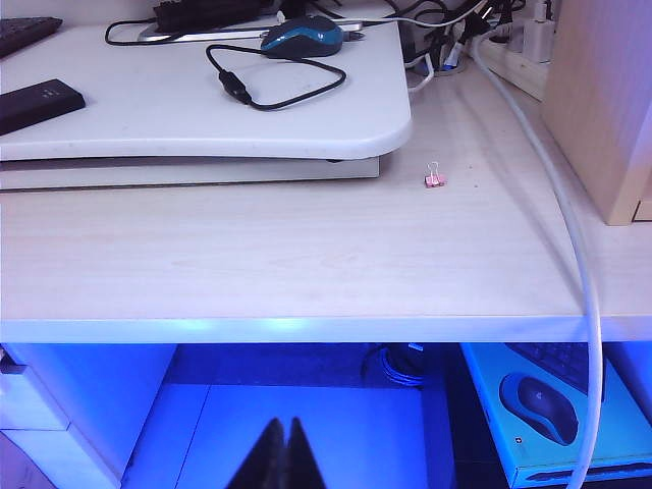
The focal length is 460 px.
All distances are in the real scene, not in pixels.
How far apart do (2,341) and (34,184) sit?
17.9 cm

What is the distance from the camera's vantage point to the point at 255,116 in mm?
413

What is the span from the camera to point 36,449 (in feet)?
2.641

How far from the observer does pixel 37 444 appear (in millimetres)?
794

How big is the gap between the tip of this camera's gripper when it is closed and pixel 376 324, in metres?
0.208

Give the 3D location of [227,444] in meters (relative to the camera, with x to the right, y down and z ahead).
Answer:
(-0.227, 0.439, 1.013)

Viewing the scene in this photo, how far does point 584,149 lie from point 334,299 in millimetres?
249

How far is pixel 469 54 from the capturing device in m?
0.640

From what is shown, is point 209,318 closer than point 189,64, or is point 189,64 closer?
point 209,318

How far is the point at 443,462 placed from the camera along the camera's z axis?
0.638 metres

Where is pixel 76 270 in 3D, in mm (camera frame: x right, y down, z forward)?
(-197, 21, 359)

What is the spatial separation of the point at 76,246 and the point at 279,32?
0.323 metres

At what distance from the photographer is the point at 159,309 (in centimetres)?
32.0

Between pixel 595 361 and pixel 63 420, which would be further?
pixel 63 420

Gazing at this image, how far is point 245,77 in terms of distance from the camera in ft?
1.628

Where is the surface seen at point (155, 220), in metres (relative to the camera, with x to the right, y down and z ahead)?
(-0.153, -0.019, 0.403)

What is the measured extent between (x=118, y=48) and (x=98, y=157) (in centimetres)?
29.6

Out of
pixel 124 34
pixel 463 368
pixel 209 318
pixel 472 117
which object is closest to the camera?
pixel 209 318

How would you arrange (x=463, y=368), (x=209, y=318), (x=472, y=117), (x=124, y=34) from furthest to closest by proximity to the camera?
(x=124, y=34), (x=463, y=368), (x=472, y=117), (x=209, y=318)

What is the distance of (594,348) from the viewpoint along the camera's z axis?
0.272 meters

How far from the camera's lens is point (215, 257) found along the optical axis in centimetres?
35.7

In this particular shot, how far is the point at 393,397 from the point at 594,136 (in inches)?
32.91

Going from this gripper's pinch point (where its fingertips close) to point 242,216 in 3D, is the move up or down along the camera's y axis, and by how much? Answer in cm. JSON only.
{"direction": "up", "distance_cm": 6.0}

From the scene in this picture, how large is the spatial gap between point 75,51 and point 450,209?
571 millimetres

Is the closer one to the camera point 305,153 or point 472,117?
point 305,153

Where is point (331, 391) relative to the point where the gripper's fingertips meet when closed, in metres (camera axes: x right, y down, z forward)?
(0.008, 0.315, 1.003)

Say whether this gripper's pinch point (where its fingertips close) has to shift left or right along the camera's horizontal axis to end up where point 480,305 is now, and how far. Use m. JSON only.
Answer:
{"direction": "right", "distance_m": 0.104}
